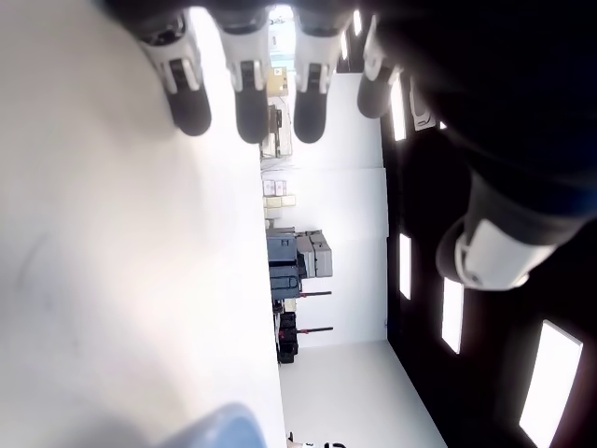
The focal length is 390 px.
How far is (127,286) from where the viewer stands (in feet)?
0.269

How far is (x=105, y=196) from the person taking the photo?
0.240 ft

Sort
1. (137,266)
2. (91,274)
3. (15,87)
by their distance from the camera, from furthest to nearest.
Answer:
(137,266), (91,274), (15,87)

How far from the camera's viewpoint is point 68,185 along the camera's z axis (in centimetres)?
5.9

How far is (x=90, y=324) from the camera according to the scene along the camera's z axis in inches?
2.49

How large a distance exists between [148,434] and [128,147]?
70 mm

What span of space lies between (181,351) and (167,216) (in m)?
0.044

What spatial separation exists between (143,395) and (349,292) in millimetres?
4118

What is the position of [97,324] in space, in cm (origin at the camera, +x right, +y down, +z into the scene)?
(-3.9, 1.8, 6.6)

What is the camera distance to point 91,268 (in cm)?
6.6

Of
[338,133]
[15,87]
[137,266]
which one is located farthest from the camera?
[338,133]

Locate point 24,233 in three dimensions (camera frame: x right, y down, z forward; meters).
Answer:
(-0.040, 0.000, 0.046)

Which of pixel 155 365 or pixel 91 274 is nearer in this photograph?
pixel 91 274

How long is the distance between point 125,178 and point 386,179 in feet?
12.917

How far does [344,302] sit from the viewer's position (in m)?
4.123

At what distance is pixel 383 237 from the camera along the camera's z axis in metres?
4.046

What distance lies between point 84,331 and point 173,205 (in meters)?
0.062

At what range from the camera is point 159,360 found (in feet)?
0.318

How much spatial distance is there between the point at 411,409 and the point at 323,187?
235.5 centimetres

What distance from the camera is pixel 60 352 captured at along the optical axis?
0.052 metres

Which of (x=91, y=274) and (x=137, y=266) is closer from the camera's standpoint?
(x=91, y=274)

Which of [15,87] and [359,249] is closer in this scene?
[15,87]

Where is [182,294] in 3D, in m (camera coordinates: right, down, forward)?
(-0.038, 0.021, 0.124)
